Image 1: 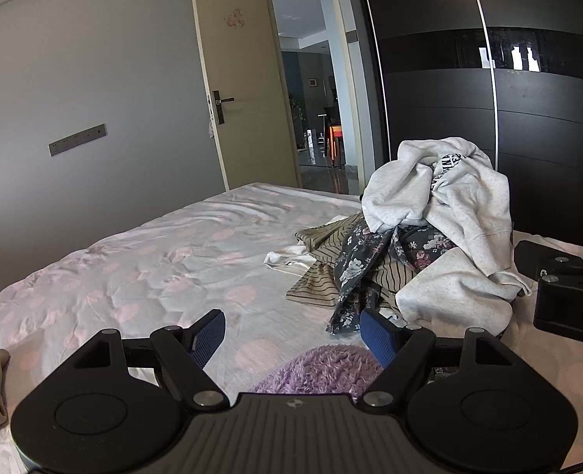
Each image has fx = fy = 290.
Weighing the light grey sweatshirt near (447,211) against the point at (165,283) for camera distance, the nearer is the light grey sweatshirt near (447,211).
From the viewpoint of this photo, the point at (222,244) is 83 centimeters away.
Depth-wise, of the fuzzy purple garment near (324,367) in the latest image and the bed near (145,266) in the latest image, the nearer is the fuzzy purple garment.
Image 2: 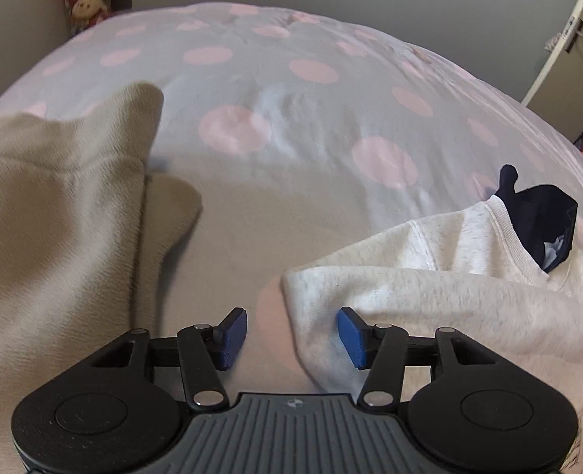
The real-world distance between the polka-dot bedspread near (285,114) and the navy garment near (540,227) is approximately 31 centimeters.
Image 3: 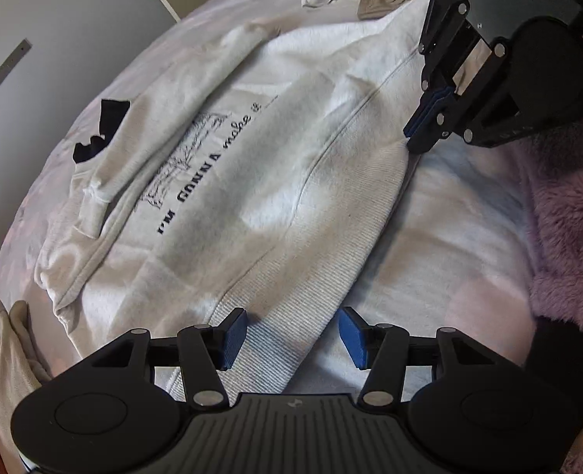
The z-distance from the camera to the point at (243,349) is 16 centimeters.
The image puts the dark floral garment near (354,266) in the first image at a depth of 46 centimeters.
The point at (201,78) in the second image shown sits 31 centimeters from the camera.
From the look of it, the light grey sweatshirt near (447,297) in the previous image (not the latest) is 17 centimeters from the camera.
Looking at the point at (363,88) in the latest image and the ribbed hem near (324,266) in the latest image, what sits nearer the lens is the ribbed hem near (324,266) in the latest image.
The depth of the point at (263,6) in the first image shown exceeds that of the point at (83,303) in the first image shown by 126 centimeters.
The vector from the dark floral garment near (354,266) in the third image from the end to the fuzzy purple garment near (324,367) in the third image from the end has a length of 27 centimeters.
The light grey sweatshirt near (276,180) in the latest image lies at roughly 23 centimeters from the camera.
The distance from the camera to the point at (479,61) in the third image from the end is 110 centimeters.
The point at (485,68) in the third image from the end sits 109 centimeters from the camera.
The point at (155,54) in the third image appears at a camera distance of 72 centimeters.
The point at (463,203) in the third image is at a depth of 19 centimeters.
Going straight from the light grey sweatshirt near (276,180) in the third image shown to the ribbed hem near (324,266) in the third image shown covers 9 centimeters.
